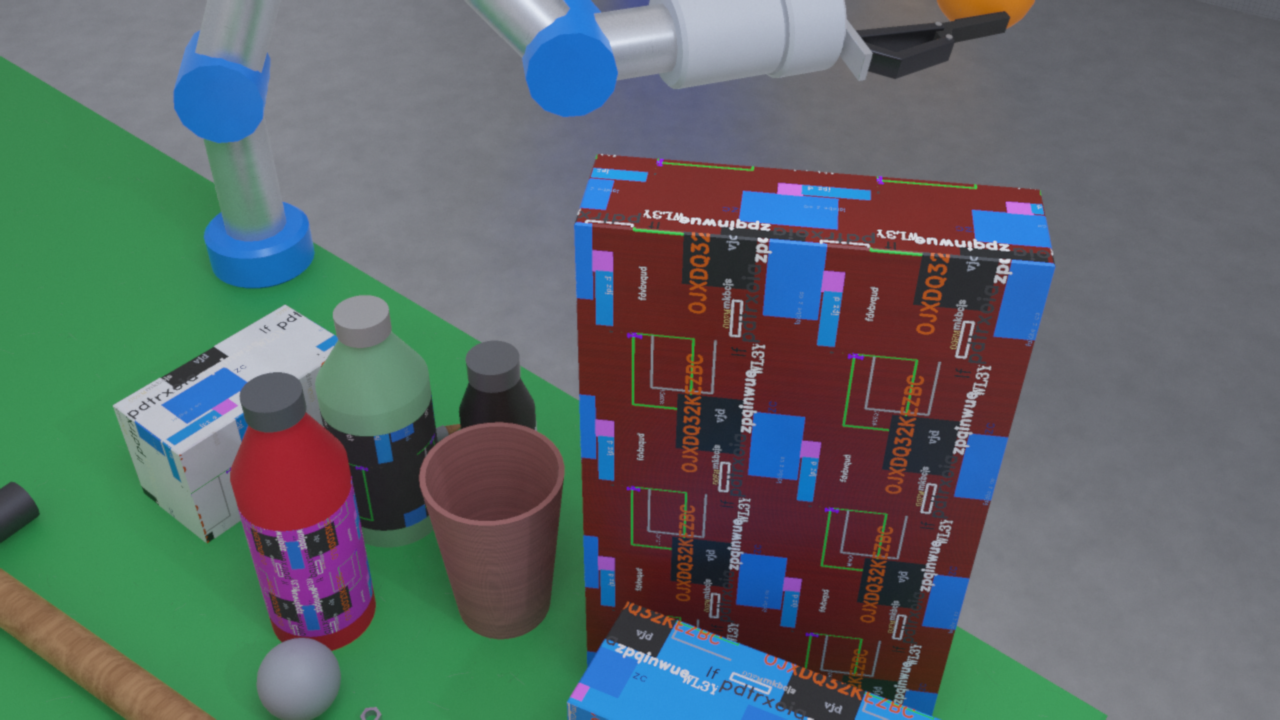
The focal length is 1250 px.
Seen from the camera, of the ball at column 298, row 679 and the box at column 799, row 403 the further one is the ball.
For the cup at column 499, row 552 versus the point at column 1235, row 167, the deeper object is the point at column 1235, row 167.
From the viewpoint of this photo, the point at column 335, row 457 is 636 mm away.
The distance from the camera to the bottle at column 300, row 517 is 627 mm.
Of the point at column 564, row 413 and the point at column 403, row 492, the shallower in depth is the point at column 403, row 492.
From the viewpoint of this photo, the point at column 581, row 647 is 700 mm away.
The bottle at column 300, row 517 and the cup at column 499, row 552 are 101 mm apart.
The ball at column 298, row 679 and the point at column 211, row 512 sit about 155 mm from each other.
